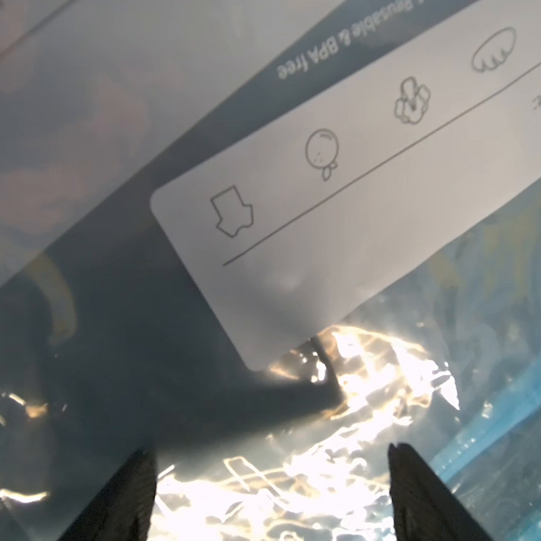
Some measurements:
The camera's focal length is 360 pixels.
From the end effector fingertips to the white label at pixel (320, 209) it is 2.4 inches.
